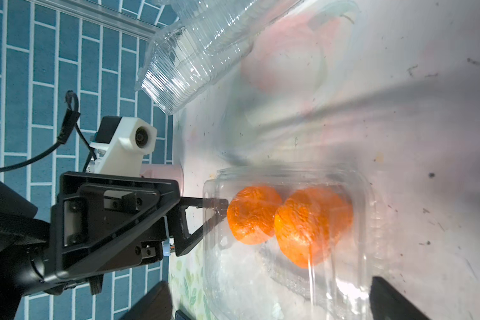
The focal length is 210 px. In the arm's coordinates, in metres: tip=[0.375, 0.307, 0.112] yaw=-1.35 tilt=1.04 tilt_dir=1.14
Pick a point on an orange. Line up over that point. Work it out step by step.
Orange: pixel (254, 204)
Going straight down, the gripper lands at: (376, 249)
Gap right in the picture ≈ -0.073 m
Gap up in the picture ≈ 0.027 m
Picture right, in the arm's axes = (cos(yaw), sin(yaw)) = (cos(-1.35), sin(-1.35)) = (0.219, -0.976)
Picture up, in the arm's axes = (-sin(yaw), cos(yaw)) = (0.976, 0.219)
Move = gap right × picture right + gap up × picture up = -0.073 × (0.219, -0.976) + 0.027 × (0.976, 0.219) = (0.010, 0.077) m
Goal = tip + move = (0.375, 0.307) + (0.010, 0.077) = (0.385, 0.384) m
Distance to move = √(0.010² + 0.077²) = 0.078 m
Lined up before moving (within 0.02 m)? 0.078 ≥ 0.02, so no
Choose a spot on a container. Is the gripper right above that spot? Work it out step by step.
Container: pixel (279, 304)
Going straight down, the gripper lands at: (376, 249)
Gap right in the picture ≈ -0.107 m
Gap up in the picture ≈ -0.079 m
Picture right, in the arm's axes = (cos(yaw), sin(yaw)) = (cos(-1.35), sin(-1.35)) = (0.219, -0.976)
Picture up, in the arm's axes = (-sin(yaw), cos(yaw)) = (0.976, 0.219)
Move = gap right × picture right + gap up × picture up = -0.107 × (0.219, -0.976) + (-0.079) × (0.976, 0.219) = (-0.101, 0.087) m
Goal = tip + move = (0.375, 0.307) + (-0.101, 0.087) = (0.274, 0.394) m
Distance to move = √((-0.101)² + 0.087²) = 0.133 m
Lined up (within 0.02 m)? 0.133 ≥ 0.02, so no
